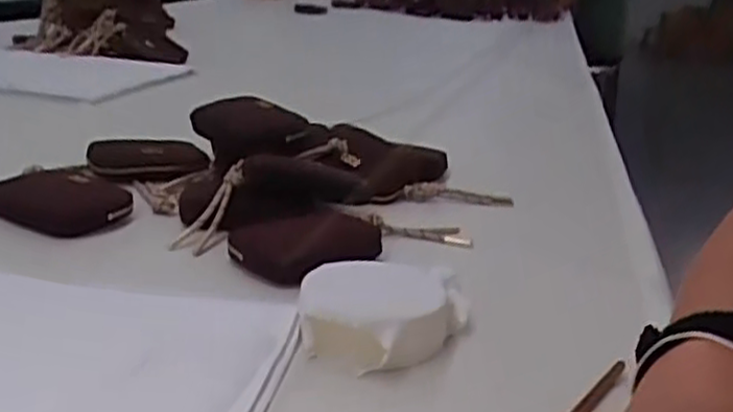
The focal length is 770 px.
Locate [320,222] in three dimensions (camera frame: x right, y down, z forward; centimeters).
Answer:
(-4.0, 1.4, 66.5)

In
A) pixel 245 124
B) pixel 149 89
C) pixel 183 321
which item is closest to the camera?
pixel 183 321

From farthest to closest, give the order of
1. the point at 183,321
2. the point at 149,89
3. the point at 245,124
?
1. the point at 149,89
2. the point at 245,124
3. the point at 183,321

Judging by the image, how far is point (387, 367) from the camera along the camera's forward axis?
0.47m

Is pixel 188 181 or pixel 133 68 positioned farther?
pixel 133 68

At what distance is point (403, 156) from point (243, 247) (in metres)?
0.33

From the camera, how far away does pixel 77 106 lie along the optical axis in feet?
3.58

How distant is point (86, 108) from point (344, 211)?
59.4 centimetres

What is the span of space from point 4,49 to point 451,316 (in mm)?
1224

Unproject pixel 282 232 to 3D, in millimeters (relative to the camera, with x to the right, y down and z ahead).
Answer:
(-72, 23, 661)

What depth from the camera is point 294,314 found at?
20.26 inches

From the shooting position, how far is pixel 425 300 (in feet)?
2.04

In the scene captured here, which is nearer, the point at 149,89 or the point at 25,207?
the point at 25,207

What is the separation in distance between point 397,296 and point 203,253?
0.18 meters

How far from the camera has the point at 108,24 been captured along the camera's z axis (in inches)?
57.21

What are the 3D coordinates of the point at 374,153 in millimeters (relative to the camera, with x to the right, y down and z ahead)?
(9, -61, 890)

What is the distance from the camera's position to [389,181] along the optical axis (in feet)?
3.01

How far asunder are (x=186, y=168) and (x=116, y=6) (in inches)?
27.49

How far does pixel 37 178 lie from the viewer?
0.70 m

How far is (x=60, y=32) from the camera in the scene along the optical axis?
1.49m

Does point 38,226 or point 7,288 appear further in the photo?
point 38,226

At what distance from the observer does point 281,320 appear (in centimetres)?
51.6

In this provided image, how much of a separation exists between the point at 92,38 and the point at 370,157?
2.793ft
